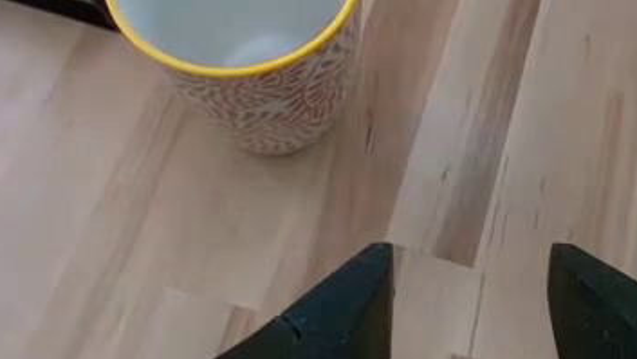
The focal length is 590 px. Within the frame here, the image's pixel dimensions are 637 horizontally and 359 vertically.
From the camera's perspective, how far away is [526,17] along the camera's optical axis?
0.307 meters

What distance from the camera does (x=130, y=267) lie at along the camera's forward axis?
0.283 metres

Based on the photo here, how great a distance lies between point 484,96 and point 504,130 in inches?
0.84

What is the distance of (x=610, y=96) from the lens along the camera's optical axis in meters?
0.290

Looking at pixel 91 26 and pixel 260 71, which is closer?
pixel 260 71

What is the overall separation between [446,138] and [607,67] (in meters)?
0.100

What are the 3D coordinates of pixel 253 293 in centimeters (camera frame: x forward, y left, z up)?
(27.6, 2.8, -5.1)

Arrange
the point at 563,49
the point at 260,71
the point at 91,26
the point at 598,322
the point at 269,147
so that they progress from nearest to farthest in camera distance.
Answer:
1. the point at 598,322
2. the point at 260,71
3. the point at 269,147
4. the point at 563,49
5. the point at 91,26

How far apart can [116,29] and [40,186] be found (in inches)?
3.40

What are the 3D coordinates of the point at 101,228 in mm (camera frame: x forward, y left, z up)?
(290, 97, -22)

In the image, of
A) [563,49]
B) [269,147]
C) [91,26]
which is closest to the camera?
[269,147]

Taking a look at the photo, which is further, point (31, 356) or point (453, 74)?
point (453, 74)

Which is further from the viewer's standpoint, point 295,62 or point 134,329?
point 134,329

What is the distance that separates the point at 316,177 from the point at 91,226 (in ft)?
0.343

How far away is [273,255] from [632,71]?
213 mm

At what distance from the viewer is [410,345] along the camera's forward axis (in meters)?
0.263

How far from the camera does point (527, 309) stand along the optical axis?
0.263m

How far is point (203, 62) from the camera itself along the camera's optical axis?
0.957 ft

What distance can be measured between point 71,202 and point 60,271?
0.032 meters

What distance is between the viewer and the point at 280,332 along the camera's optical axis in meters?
0.073

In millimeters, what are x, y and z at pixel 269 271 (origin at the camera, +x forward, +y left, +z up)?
(278, 21, -42)

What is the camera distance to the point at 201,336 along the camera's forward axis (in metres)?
0.272

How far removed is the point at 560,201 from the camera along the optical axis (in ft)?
0.906
